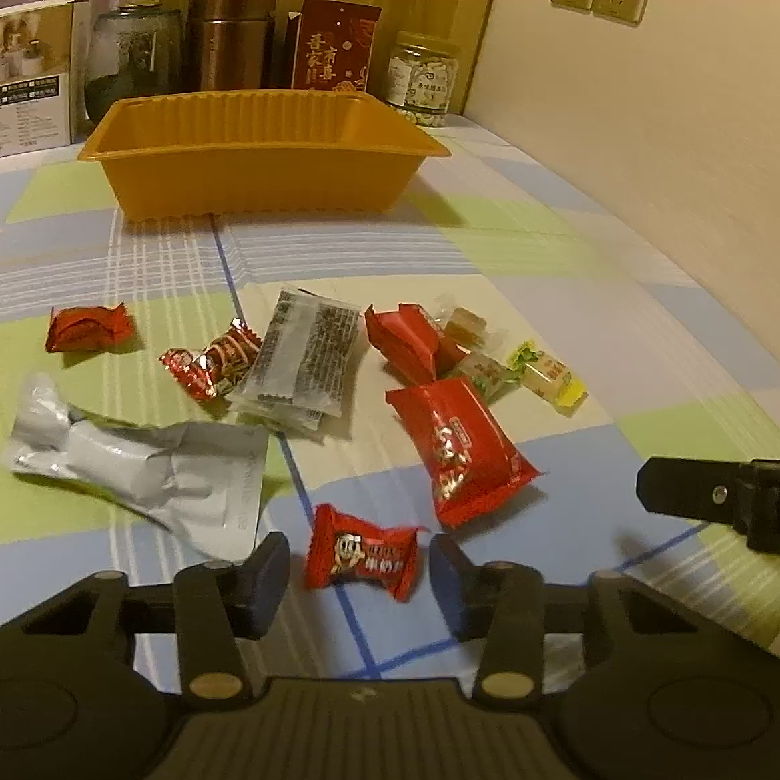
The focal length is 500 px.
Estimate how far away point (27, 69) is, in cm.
34.6
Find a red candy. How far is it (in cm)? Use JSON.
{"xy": [477, 468], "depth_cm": 18.3}
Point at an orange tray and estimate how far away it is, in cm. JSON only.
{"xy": [217, 151], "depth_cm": 29.0}
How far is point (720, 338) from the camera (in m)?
0.360
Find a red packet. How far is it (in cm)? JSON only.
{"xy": [410, 341], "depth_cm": 22.0}
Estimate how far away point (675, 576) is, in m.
0.189
